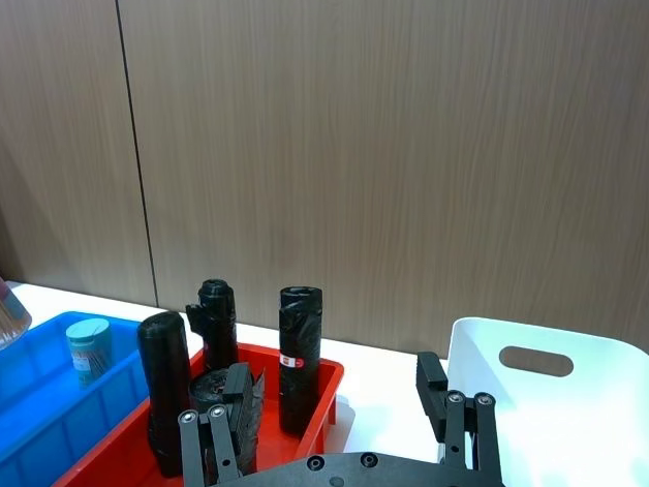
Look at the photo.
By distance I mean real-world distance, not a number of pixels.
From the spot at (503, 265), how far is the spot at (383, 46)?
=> around 32.1cm
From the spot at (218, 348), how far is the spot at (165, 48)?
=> around 44.1cm
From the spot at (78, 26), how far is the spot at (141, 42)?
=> around 11.1cm
